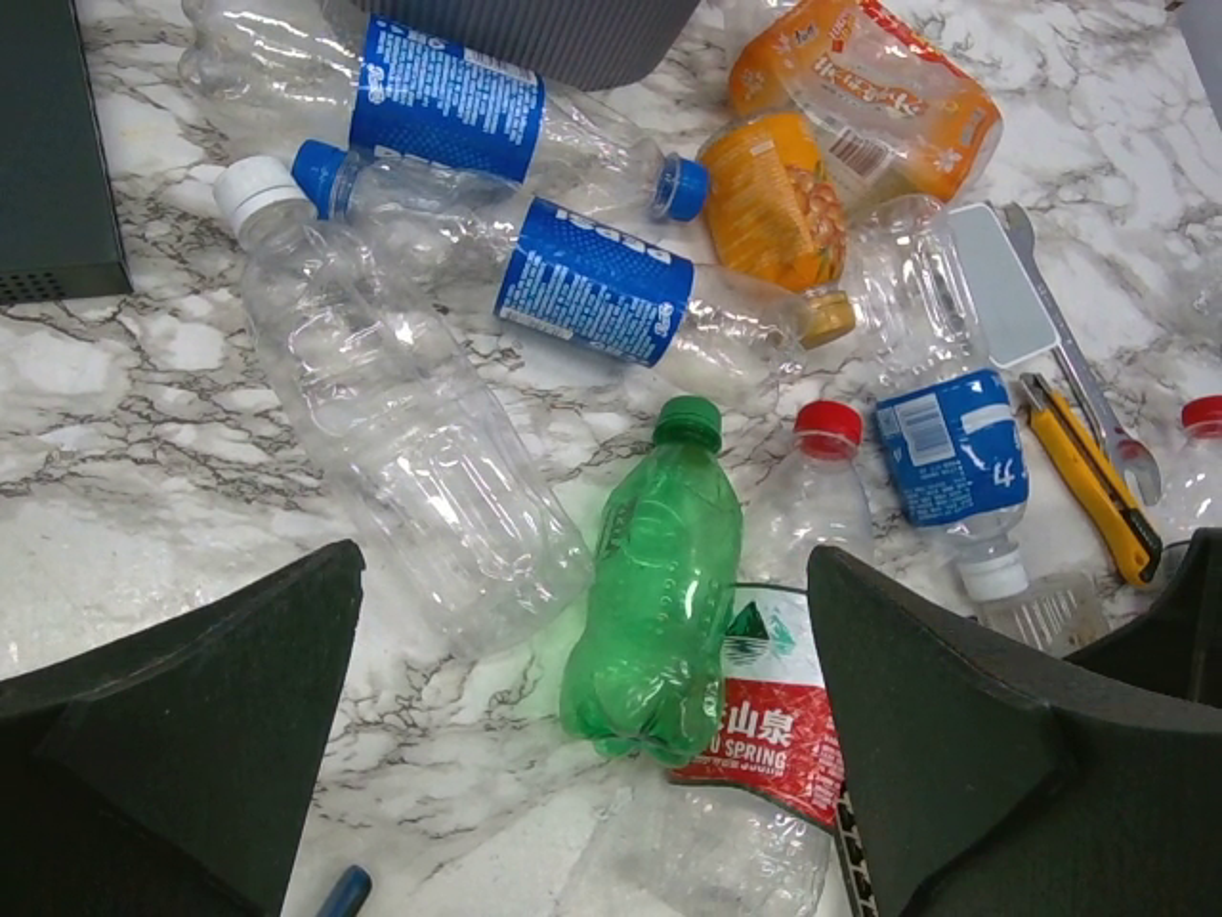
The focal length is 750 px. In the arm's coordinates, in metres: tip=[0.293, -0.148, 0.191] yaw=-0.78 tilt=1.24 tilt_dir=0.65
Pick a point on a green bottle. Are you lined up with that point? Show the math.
Green bottle: at (642, 688)
Going straight down, the gripper lands at: (451, 642)
Offset right in the image ≈ 0.059 m
Offset up in the image ≈ -0.019 m
Image right, in the arm's axes = (cos(yaw), sin(yaw)) = (cos(-0.78), sin(-0.78)) = (0.711, -0.703)
Image up, in the arm's axes = (-sin(yaw), cos(yaw)) = (0.703, 0.711)
Move = offset right × image right + offset up × image up = 0.059 × (0.711, -0.703) + (-0.019) × (0.703, 0.711) = (0.029, -0.055) m
New position = tip + move = (0.293, -0.148) + (0.029, -0.055) = (0.322, -0.203) m
Distance to move = √(0.029² + (-0.055)²) = 0.062 m
Lined up (within 0.02 m)? 0.062 ≥ 0.02, so no
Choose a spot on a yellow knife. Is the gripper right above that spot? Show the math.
Yellow knife: at (1135, 545)
Going straight down, the gripper lands at: (451, 642)
Offset right in the image ≈ 0.403 m
Offset up in the image ≈ 0.071 m
Image right, in the arm's axes = (cos(yaw), sin(yaw)) = (cos(-0.78), sin(-0.78)) = (0.711, -0.703)
Image up, in the arm's axes = (-sin(yaw), cos(yaw)) = (0.703, 0.711)
Move = offset right × image right + offset up × image up = 0.403 × (0.711, -0.703) + 0.071 × (0.703, 0.711) = (0.336, -0.233) m
New position = tip + move = (0.293, -0.148) + (0.336, -0.233) = (0.629, -0.381) m
Distance to move = √(0.336² + (-0.233)²) = 0.409 m
Lined up (within 0.02 m)? 0.409 ≥ 0.02, so no
